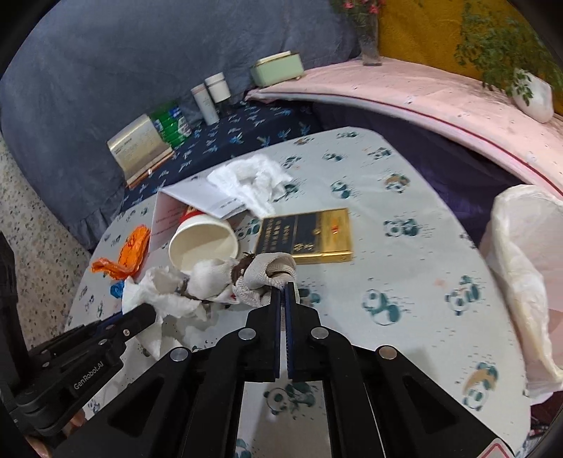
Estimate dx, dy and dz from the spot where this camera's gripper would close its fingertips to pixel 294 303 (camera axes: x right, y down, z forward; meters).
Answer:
(0.004, -0.005, -0.028)

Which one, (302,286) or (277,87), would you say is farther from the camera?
(277,87)

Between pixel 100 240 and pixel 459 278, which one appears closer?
pixel 459 278

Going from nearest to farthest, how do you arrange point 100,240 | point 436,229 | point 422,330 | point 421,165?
point 422,330 < point 436,229 < point 100,240 < point 421,165

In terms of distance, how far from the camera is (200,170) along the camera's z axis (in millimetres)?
568

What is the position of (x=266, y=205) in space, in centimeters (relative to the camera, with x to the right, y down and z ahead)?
(-2.0, -3.6, 25.6)

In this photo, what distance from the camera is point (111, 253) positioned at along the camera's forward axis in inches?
13.66

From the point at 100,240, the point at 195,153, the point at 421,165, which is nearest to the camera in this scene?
the point at 100,240

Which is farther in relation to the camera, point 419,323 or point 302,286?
point 302,286

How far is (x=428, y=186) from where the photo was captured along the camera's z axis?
21.6 centimetres

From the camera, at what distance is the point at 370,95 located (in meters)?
0.360

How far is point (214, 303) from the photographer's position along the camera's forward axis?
196 mm

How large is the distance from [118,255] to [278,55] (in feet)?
2.768

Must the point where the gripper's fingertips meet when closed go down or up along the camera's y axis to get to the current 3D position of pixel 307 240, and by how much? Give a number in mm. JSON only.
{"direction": "up", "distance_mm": 33}

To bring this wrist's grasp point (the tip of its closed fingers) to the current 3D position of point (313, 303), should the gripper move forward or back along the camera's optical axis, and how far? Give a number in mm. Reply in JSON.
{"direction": "forward", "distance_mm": 40}

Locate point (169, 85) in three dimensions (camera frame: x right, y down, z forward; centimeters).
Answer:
(-46.7, -61.8, 64.1)

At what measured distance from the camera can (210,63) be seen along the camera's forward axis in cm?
66.2

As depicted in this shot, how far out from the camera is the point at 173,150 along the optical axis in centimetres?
67.7

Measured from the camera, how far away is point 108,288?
271 mm

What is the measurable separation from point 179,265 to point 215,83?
2.811 feet

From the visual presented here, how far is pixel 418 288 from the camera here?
0.480 ft

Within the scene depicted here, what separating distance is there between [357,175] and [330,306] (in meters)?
0.173

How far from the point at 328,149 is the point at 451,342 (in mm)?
308

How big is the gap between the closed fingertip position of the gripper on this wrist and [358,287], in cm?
7.0

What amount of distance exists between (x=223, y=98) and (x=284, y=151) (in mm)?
665

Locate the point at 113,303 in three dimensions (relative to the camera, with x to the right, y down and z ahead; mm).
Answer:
(-256, 100, 244)

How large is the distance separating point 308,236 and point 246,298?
0.090 m
